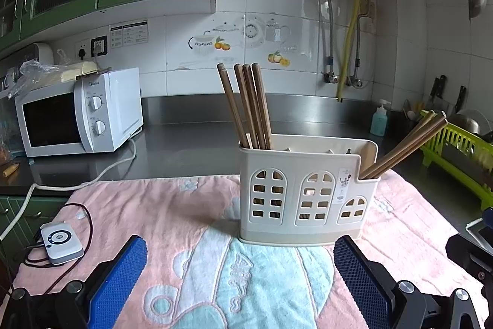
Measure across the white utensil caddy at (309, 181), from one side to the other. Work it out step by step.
Physical size ~ 15.6 cm
Edge pixels: (308, 245), (310, 136)
Apparent size = sqrt((310 - 308)**2 + (245 - 136)**2) = 109 px
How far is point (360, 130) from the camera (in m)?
0.941
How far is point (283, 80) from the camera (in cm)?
94.8
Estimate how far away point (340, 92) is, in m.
0.975
